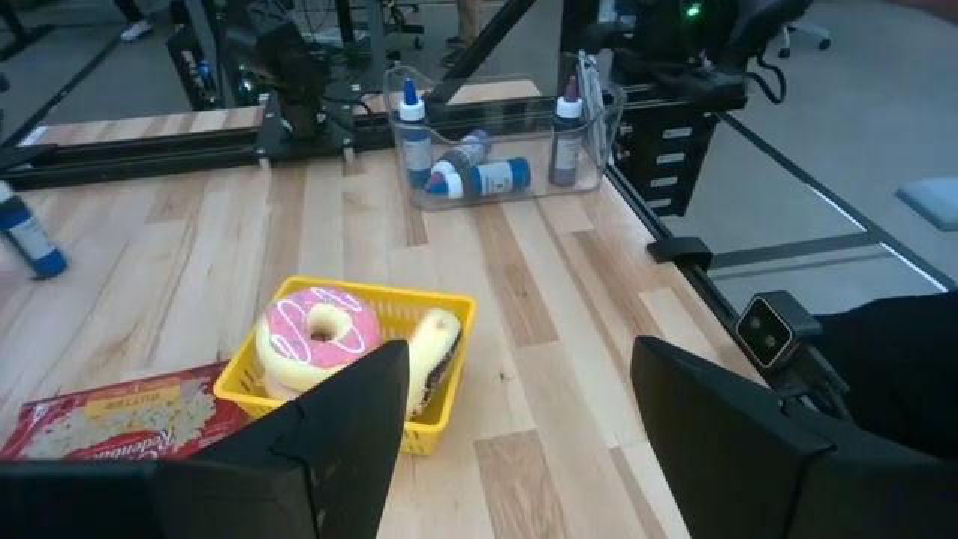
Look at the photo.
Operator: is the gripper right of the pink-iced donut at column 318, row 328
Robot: yes
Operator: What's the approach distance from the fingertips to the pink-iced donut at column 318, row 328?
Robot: approximately 213mm
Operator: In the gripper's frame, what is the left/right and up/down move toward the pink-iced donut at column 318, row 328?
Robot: left 127mm; down 98mm
